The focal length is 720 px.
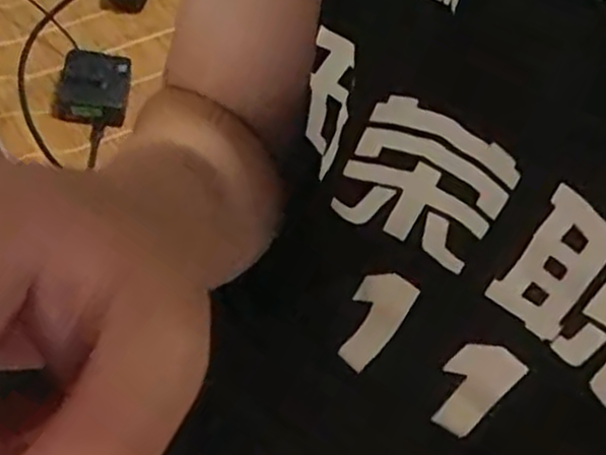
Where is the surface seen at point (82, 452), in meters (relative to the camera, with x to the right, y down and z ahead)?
(-0.037, 0.038, 0.117)

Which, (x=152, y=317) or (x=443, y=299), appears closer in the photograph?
(x=152, y=317)

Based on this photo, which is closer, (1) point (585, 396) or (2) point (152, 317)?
(2) point (152, 317)

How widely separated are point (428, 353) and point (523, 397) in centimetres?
4.5

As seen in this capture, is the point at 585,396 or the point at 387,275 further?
the point at 387,275

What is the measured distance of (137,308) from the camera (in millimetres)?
145

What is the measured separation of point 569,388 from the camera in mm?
308

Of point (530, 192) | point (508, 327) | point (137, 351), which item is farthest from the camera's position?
point (508, 327)

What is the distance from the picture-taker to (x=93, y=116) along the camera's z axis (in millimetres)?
741

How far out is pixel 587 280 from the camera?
0.288m

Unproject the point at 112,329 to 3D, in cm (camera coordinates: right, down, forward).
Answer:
(-3.7, 2.0, 13.8)

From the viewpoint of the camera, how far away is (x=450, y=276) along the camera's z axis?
0.332 meters

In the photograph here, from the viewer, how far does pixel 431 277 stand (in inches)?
13.27

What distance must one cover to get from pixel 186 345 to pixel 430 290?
208mm

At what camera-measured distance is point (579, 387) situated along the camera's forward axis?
30.6cm

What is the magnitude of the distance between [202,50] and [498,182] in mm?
146

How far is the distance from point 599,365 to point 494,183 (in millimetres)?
81

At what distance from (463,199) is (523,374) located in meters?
0.079

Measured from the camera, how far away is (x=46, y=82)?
76.6 centimetres

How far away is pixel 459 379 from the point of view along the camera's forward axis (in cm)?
34.0

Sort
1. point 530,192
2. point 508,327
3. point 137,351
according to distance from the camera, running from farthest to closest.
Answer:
point 508,327 → point 530,192 → point 137,351

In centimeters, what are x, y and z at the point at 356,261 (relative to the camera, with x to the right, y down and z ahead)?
(2.5, 1.6, 35.5)

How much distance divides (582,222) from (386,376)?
0.407ft
